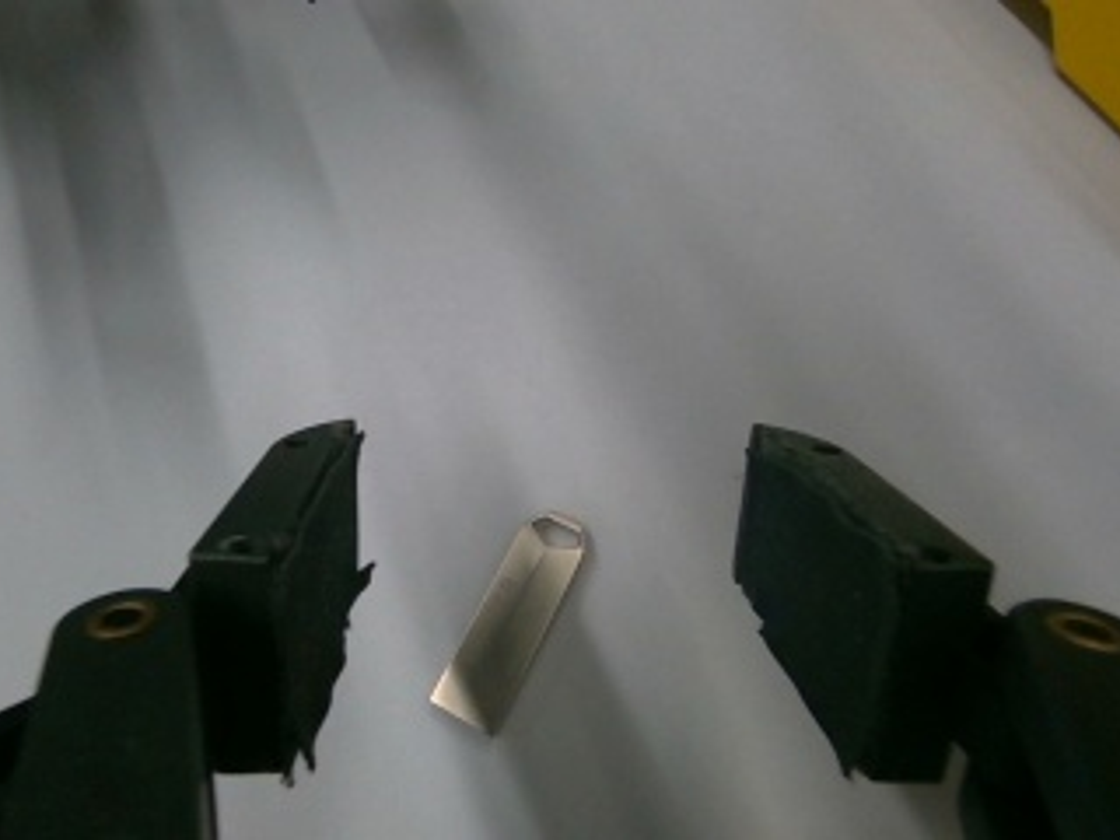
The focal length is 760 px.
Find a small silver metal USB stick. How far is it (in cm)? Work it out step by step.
Position in the image: (516, 628)
Edge pixels: (462, 719), (569, 518)
Size in pixels = sqrt((569 - 462)^2 + (719 - 518)^2) = 228 px
Physical size: about 3.9 cm
Depth = focal length * physical size / size in pixels = 760 * 3.9 / 228 = 13.0 cm
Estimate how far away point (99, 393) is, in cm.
16.3
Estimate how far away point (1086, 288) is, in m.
0.14
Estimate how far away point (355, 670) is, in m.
0.13
